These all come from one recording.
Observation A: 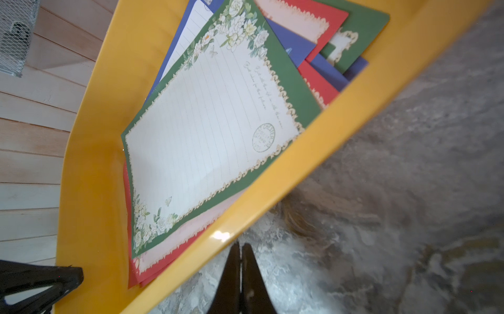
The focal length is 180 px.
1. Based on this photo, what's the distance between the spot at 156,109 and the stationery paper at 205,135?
10.5 centimetres
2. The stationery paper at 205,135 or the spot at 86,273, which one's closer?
the stationery paper at 205,135
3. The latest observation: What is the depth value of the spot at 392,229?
8.4 centimetres
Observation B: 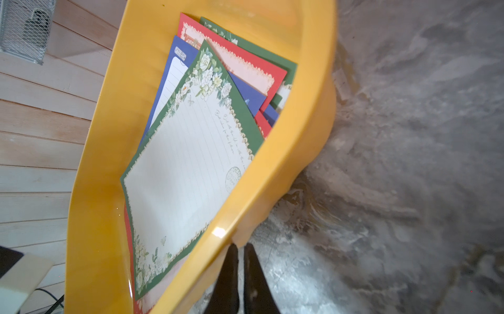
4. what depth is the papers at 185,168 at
18.4 centimetres
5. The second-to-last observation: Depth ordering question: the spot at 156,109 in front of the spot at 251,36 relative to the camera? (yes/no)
no
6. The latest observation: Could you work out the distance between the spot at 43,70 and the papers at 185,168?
48.2 centimetres
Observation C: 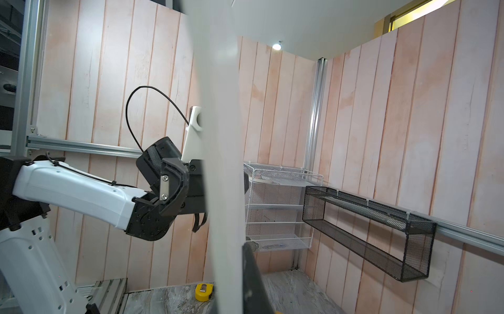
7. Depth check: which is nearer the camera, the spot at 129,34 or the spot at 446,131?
the spot at 446,131
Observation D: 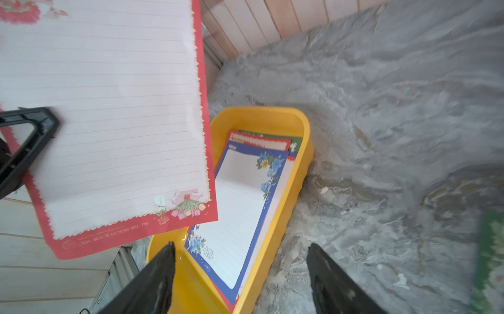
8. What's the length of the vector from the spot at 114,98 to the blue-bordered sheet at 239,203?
26.9 centimetres
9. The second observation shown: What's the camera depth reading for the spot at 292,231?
11.4 centimetres
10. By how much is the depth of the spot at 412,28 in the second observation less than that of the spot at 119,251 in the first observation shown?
10.5 centimetres
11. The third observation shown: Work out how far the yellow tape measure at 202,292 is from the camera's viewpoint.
58.9 centimetres
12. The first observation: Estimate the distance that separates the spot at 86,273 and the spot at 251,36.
25.4 centimetres
